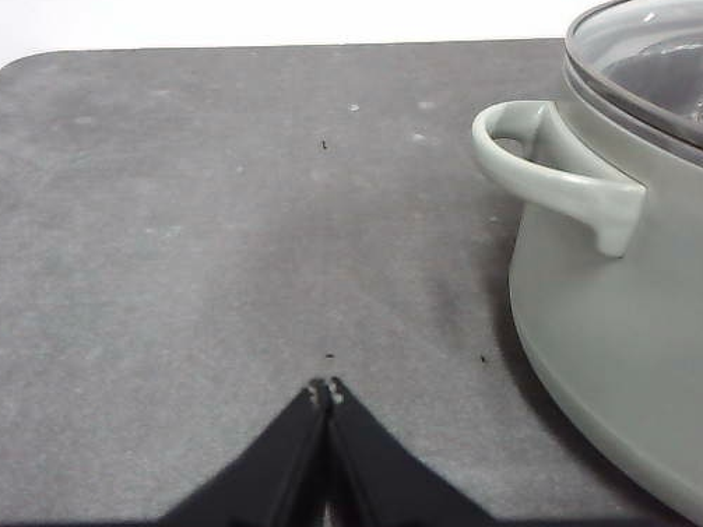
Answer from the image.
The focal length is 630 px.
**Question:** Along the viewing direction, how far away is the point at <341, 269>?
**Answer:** roughly 37.1 cm

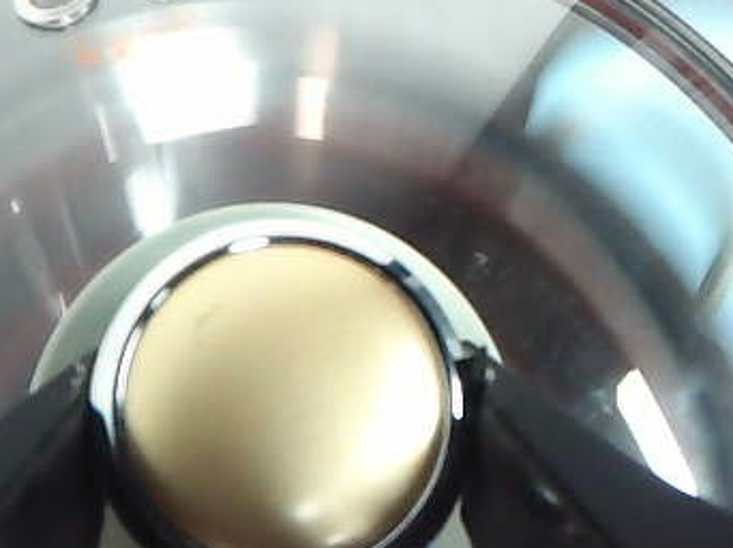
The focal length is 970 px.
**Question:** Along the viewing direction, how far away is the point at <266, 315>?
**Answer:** roughly 11.0 cm

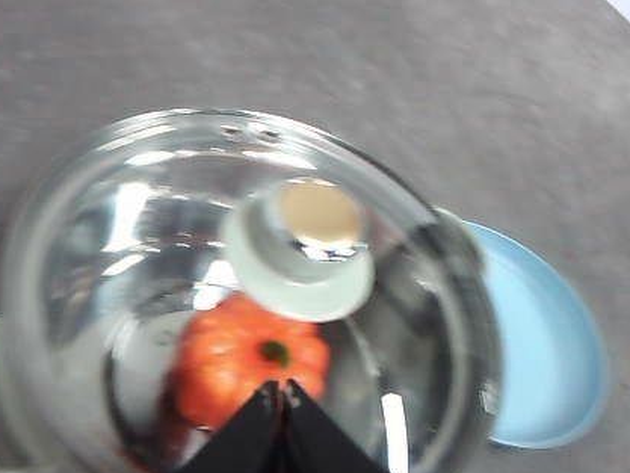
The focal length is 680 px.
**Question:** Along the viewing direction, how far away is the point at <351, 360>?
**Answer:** roughly 44.1 cm

